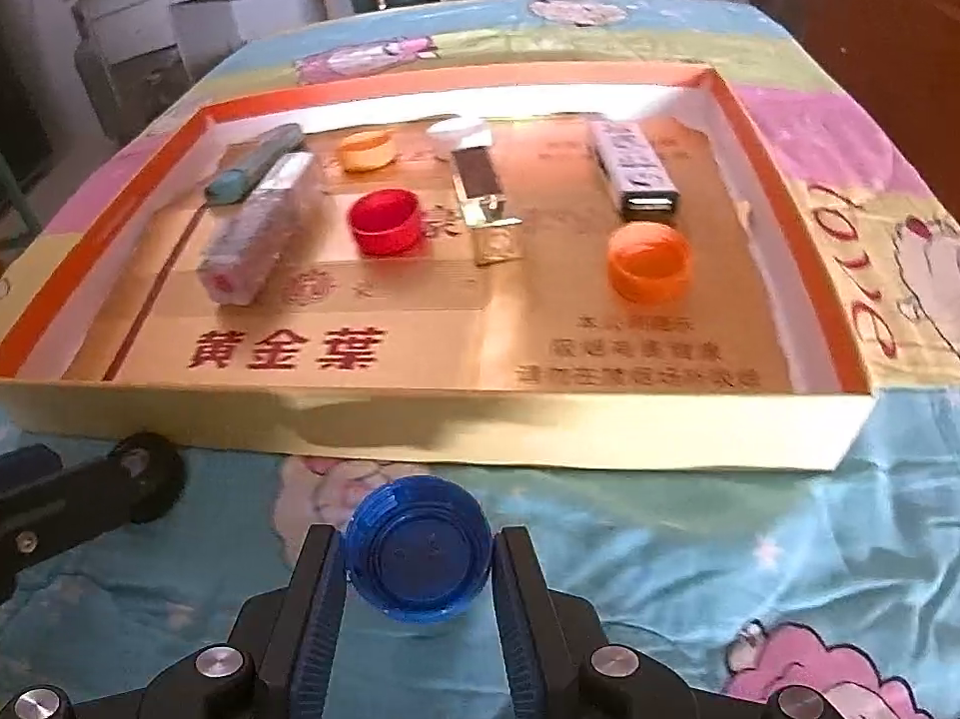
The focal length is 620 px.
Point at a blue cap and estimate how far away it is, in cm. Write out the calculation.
Position in the image: (415, 545)
Endpoints: (417, 475), (417, 621)
Span in pixels = 621 - 475 = 146 px
Physical span ~ 3.0 cm
Distance = focal length * physical span / span in pixels = 620 * 3.0 / 146 = 12.7 cm
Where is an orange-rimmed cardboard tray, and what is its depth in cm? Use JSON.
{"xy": [426, 356], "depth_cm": 20.4}
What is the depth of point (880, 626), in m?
0.116
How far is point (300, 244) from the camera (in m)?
0.255
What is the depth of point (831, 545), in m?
0.134
